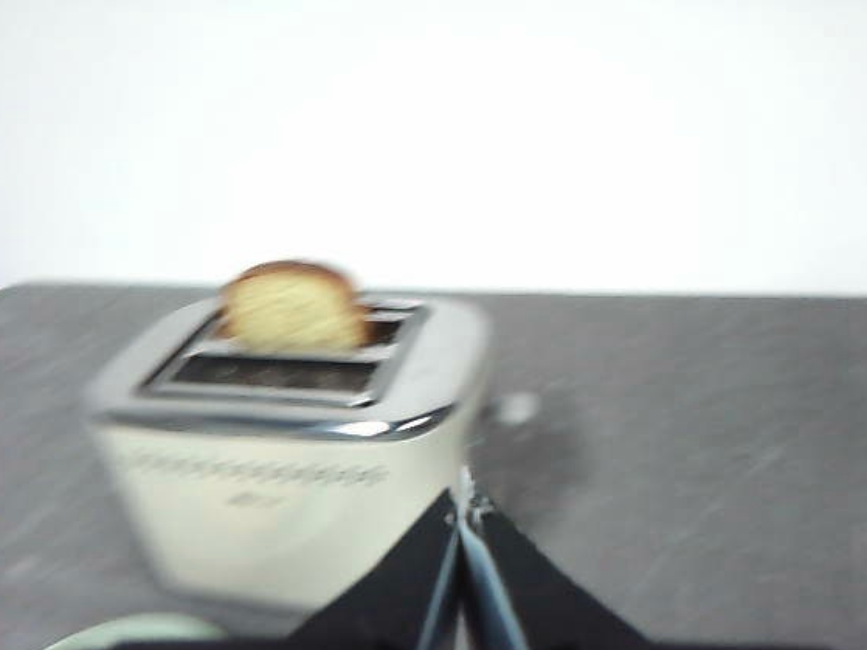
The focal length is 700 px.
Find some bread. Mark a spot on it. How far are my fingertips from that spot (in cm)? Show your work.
Where the fingertips would meet: at (463, 505), depth ≈ 13.4 cm
Bread: at (284, 306), depth ≈ 45.7 cm
Ahead = object depth − fingertip depth = 45.7 − 13.4 = 32.3 cm
Right of the fingertips ≈ -11.7 cm
Down from the fingertips ≈ -6.8 cm
Straight-line distance = √(ahead² + right² + down²) = √(32.3² + (-11.7)² + (-6.8)²) = 35.0 cm
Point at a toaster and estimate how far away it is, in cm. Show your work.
Location: (270, 473)
Edge pixels: (103, 454), (466, 450)
Apparent span = √((466 − 103)² + (454 − 450)²) = 363 px
Actual span ≈ 22.6 cm
Depth = focal length × actual span / apparent span = 700 × 22.6 / 363 = 43.6 cm
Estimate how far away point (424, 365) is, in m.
0.423
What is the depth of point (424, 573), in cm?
9.5
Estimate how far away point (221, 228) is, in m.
0.905
